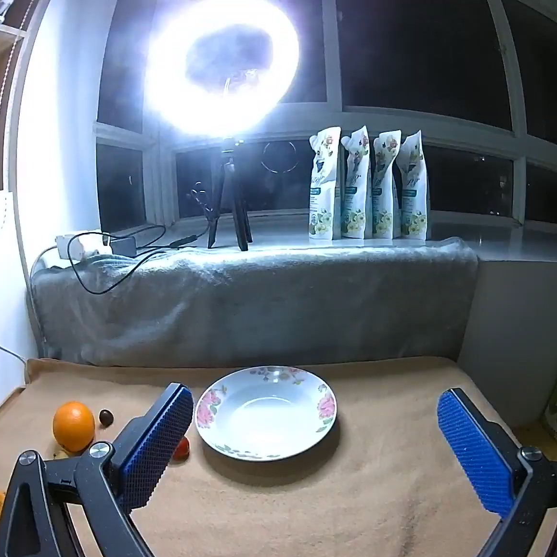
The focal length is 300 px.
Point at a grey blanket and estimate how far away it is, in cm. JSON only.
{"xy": [194, 307], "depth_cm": 40.5}
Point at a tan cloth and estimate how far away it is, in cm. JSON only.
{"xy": [363, 529], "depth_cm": 21.2}
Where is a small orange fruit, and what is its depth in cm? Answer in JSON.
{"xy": [74, 420], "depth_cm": 27.4}
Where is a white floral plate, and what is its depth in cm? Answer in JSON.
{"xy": [258, 413], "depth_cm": 37.4}
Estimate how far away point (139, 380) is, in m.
0.434
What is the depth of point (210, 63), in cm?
41.4
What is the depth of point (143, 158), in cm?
93.2
